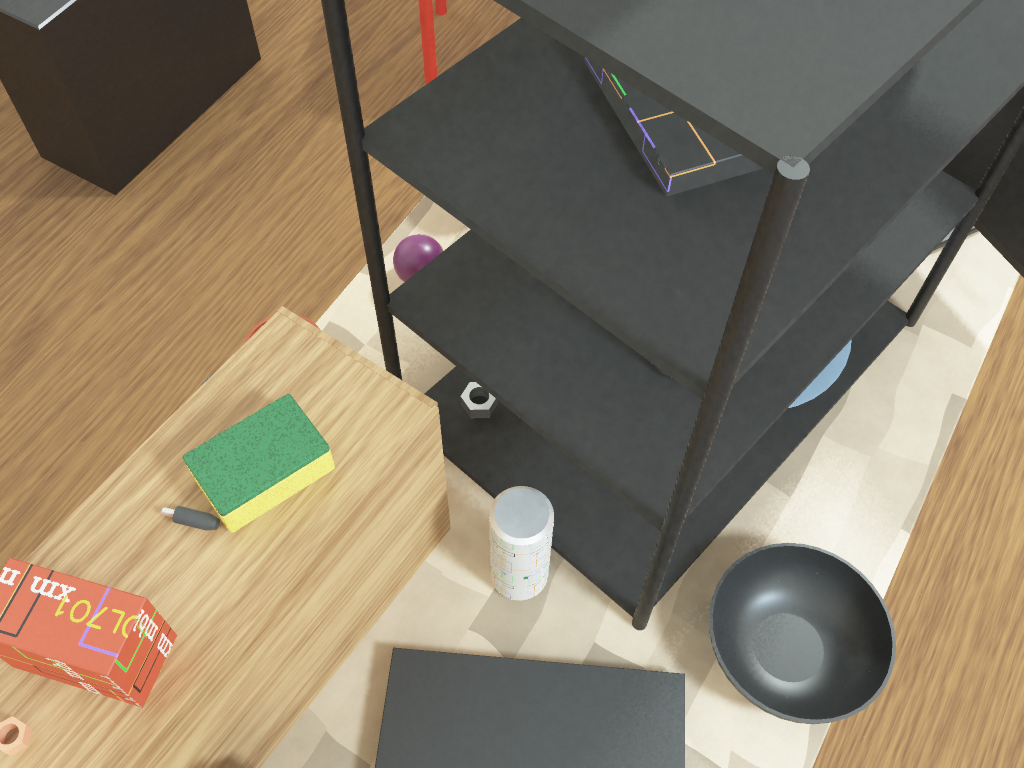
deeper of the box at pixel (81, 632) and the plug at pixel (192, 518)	The plug.
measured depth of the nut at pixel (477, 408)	40.2 in.
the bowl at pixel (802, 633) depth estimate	36.5 in.
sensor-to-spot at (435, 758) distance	33.4 in.
